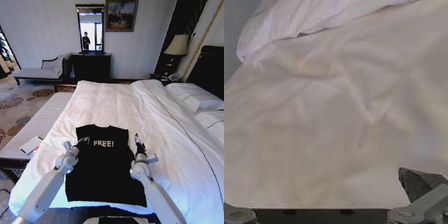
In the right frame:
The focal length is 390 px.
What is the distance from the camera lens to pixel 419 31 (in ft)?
1.465

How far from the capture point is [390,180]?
30.4 cm

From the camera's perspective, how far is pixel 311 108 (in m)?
0.549

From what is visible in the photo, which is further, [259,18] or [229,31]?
[229,31]

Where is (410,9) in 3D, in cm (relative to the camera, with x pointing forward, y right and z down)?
(50.9, 9.7, -13.4)

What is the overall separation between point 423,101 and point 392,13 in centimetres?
24.6

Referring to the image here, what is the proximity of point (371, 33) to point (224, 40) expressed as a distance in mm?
3055

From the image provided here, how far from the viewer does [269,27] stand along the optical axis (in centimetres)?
107.3

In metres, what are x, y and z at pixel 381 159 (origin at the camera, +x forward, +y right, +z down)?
(0.328, 0.036, 0.038)

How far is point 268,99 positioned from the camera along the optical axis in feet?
2.357

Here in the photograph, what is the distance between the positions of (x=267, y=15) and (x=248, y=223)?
102.0 centimetres

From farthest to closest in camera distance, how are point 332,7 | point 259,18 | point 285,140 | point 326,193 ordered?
point 259,18, point 332,7, point 285,140, point 326,193

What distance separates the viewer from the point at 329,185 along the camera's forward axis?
402mm

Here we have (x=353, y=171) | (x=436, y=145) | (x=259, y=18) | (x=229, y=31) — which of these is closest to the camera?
(x=436, y=145)

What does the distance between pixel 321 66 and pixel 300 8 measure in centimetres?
23.3

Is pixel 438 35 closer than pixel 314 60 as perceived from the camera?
Yes

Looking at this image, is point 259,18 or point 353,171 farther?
point 259,18

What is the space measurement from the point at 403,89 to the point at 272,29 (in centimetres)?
74.0

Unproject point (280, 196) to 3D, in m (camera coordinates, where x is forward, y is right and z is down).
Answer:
(0.454, -0.065, 0.099)

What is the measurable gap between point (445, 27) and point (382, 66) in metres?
0.090

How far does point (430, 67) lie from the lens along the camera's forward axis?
364 mm

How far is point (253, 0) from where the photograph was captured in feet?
11.217

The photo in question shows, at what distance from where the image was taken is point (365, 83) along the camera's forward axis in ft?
1.549
